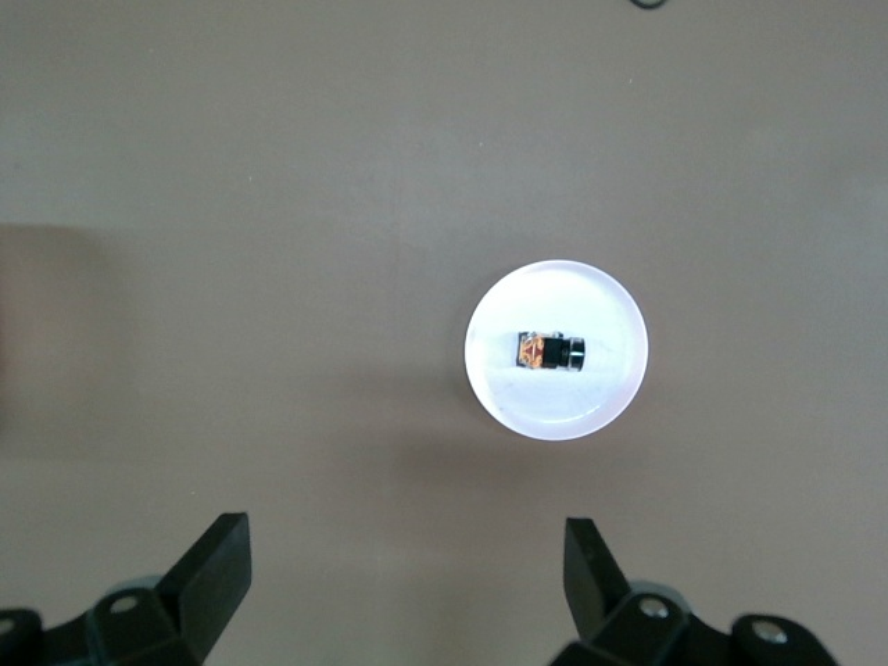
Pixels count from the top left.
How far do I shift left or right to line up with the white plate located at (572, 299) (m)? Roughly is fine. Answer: Right 0.14 meters.
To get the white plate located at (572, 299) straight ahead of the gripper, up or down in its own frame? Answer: Up.
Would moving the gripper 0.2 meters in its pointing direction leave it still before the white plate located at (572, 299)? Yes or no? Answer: Yes.
